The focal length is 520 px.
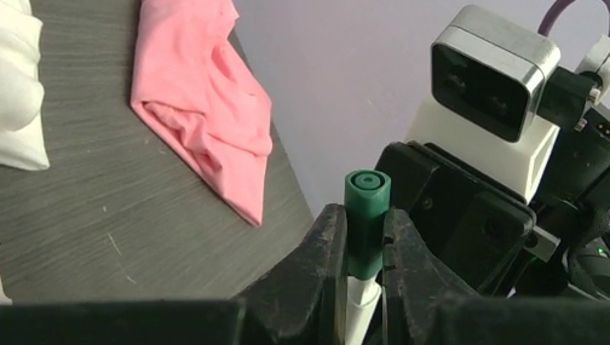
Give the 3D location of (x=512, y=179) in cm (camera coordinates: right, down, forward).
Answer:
(8.3, 0.3, 20.0)

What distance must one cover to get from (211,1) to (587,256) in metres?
0.43

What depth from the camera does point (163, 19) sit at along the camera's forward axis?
483 millimetres

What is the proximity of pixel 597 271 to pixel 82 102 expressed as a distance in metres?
0.35

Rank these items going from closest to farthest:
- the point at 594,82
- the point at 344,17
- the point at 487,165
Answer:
the point at 594,82, the point at 487,165, the point at 344,17

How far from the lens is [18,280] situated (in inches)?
11.60

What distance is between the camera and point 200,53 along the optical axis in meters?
0.52

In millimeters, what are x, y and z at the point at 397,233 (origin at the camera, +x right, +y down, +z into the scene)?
(22, 14, 119)

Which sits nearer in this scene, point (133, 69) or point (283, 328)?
point (283, 328)

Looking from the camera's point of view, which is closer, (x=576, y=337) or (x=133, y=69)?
(x=576, y=337)

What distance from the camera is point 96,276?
0.34 m

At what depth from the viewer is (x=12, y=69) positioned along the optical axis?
0.980 ft

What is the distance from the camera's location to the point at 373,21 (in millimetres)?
685

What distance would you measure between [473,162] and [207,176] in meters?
0.33

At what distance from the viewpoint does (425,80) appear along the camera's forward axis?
2.228ft

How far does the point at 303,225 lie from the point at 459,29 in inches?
20.25

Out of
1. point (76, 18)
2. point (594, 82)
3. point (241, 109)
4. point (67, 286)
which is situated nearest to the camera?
point (594, 82)

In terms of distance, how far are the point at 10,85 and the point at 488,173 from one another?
0.25 meters

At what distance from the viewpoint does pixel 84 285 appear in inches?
13.05

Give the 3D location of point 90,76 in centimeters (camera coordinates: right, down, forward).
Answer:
(-15.7, -7.1, 40.5)

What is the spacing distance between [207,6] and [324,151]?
265 mm

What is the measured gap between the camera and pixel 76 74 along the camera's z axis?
394mm

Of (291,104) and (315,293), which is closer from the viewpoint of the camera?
(315,293)
